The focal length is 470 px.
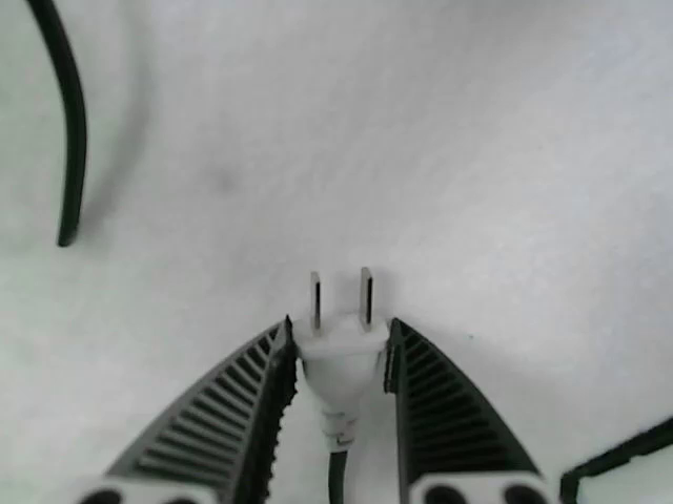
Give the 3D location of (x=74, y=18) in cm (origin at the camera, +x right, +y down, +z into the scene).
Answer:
(-5.8, -5.2, 10.5)

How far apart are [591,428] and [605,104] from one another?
0.090 metres

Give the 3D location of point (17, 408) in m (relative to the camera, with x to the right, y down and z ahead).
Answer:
(-0.100, 0.049, 0.149)

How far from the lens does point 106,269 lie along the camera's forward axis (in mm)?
128

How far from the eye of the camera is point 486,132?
0.109 meters

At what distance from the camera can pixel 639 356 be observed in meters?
0.127

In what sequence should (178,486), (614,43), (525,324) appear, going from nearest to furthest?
1. (178,486)
2. (614,43)
3. (525,324)

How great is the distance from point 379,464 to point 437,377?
0.193 feet

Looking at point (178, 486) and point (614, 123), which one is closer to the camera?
point (178, 486)

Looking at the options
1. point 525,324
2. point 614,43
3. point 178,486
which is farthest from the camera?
point 525,324

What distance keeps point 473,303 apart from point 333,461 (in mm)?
67

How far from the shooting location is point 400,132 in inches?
4.32

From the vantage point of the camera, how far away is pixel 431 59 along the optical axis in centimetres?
10.4

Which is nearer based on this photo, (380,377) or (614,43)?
(614,43)

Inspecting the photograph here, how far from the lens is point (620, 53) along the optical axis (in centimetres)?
10.1

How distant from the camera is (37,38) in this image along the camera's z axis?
0.352 feet

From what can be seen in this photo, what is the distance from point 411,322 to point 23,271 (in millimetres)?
107

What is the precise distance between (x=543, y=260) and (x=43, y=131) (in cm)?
12.7

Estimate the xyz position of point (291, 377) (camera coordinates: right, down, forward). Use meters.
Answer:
(-0.011, 0.031, 0.118)

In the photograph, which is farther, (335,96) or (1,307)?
(1,307)

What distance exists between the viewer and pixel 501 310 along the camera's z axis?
0.125m

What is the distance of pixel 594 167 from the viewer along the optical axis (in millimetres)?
110

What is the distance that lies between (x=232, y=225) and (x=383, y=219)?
0.125 ft
